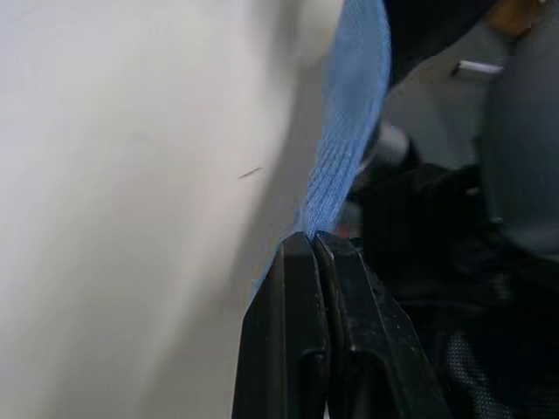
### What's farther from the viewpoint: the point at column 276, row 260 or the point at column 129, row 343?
The point at column 129, row 343

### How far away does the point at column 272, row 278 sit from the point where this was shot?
~71 millimeters

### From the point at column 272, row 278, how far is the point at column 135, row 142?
~114 millimeters

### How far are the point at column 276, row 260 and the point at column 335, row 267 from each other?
~13 millimeters

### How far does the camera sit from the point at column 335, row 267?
~72 millimeters

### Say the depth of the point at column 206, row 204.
~153 millimeters

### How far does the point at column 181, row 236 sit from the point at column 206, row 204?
~19 millimeters

